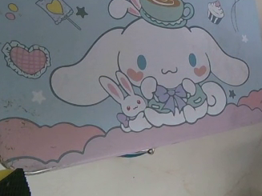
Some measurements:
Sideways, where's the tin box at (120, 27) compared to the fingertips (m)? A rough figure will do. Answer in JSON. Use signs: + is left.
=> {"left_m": 0.03}
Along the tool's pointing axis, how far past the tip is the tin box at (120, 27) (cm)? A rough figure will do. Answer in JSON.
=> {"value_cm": 9}
